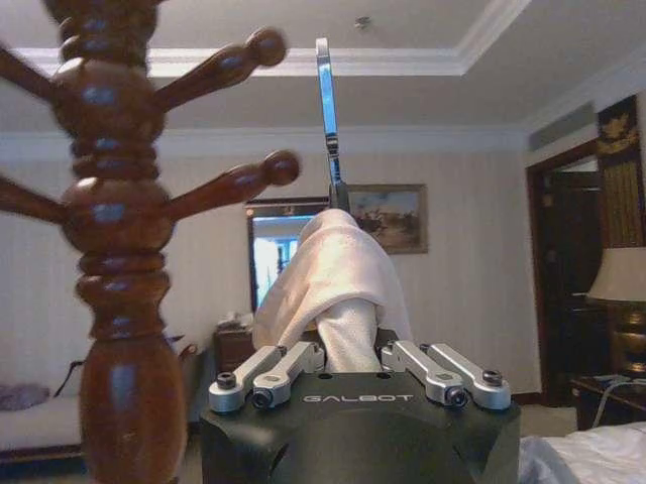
How far off is the surface at x=252, y=271 from whoever took this picture?
1) 6.5 ft
2) 3.9 ft
3) 2.3 ft
4) 10.7 ft
4
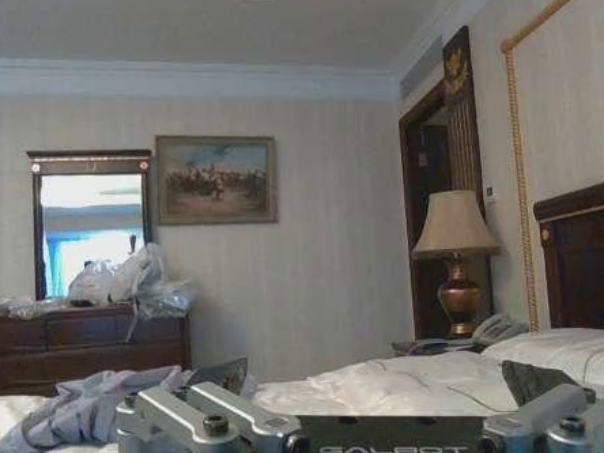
How far off is the surface at x=429, y=328 from whoever took this picture?
1) 26.1 ft
2) 12.1 ft
3) 56.3 ft
4) 5.6 ft
2
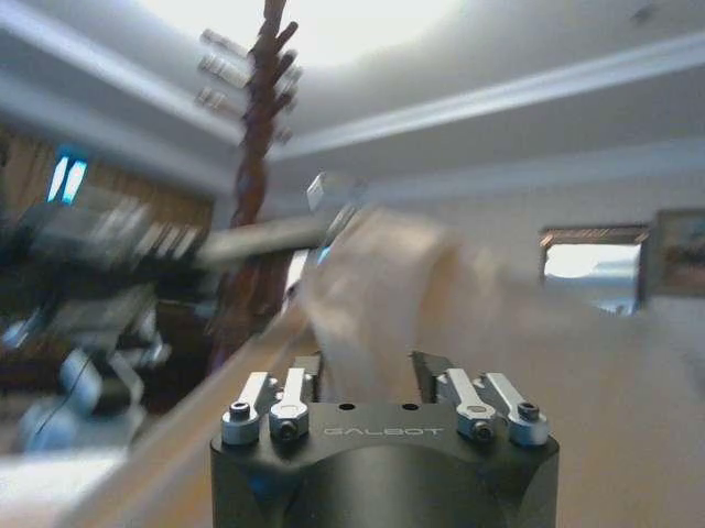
How far off is the surface at x=345, y=47 from whoever took this picture?
1) 8.8 ft
2) 6.1 ft
1
